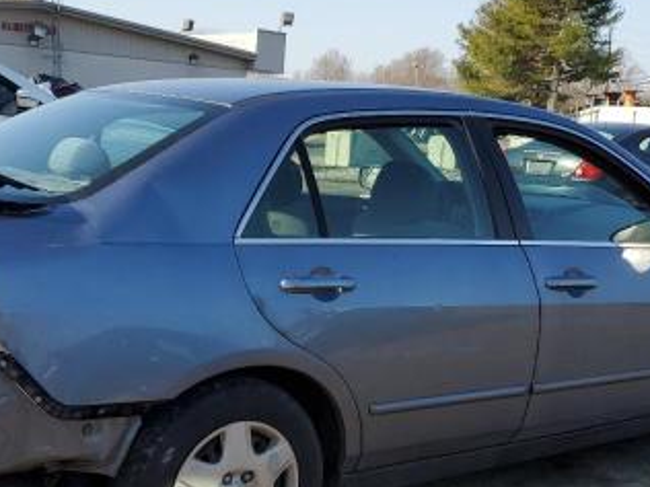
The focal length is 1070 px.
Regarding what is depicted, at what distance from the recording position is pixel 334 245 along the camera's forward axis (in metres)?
3.56

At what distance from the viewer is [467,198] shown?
4.06 meters

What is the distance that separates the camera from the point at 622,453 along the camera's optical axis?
5179 millimetres

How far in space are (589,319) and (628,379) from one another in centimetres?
43

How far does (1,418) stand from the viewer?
2807mm

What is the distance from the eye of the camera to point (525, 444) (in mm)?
4223

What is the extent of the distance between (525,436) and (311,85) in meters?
1.59

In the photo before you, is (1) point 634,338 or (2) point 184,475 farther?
(1) point 634,338

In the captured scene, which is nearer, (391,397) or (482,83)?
(391,397)

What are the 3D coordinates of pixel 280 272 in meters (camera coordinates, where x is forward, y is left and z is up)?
(3.36, 0.14, -0.09)

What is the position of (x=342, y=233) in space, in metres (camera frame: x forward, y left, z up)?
(3.63, -0.06, 0.03)

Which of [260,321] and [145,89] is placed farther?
[145,89]

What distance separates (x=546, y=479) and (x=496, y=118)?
164 centimetres

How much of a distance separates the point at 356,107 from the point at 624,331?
4.89ft

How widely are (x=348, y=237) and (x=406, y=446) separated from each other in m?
0.79

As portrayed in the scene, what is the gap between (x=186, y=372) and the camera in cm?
309

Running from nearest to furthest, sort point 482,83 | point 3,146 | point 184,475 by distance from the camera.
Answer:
point 184,475
point 3,146
point 482,83

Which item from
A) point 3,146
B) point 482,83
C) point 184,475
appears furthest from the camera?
point 482,83

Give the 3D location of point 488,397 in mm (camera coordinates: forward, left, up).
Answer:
(3952, -603, -571)

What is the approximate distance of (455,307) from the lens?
3780 mm

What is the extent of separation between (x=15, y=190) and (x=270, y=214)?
0.80 meters

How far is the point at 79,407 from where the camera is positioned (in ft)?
9.57

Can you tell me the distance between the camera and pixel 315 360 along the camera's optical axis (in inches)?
134
